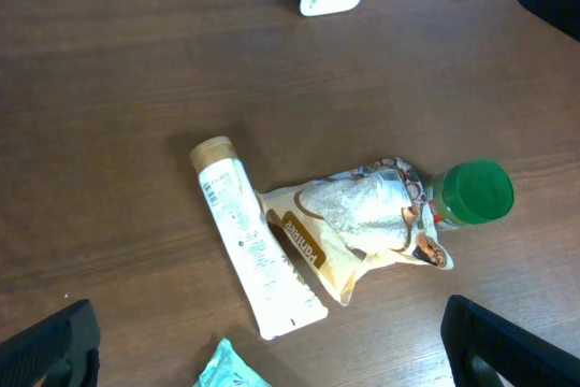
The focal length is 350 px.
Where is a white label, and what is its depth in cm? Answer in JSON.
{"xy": [394, 191], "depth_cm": 39.7}
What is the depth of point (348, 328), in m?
0.39
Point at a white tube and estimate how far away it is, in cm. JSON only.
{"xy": [287, 305], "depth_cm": 33.6}
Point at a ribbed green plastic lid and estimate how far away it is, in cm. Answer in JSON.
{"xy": [478, 194], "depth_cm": 35.2}
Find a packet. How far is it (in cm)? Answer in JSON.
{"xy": [353, 216], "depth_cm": 38.6}
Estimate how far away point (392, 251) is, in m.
0.37
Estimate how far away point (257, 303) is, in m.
0.34
